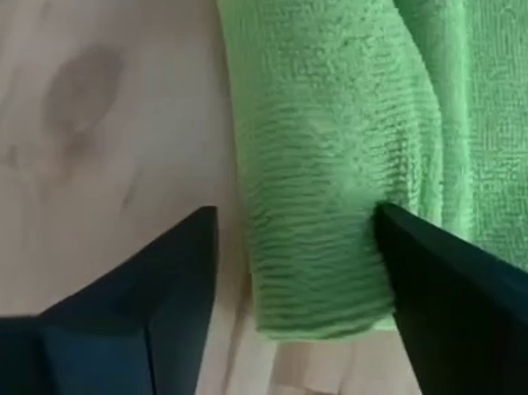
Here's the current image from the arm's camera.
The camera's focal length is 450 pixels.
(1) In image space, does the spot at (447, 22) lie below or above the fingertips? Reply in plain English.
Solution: In the photo, the spot at (447, 22) is above the fingertips.
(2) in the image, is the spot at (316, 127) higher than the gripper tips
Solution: Yes.
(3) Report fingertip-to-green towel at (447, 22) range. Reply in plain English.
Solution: The green towel sits 2.7 in from the gripper's fingertips.
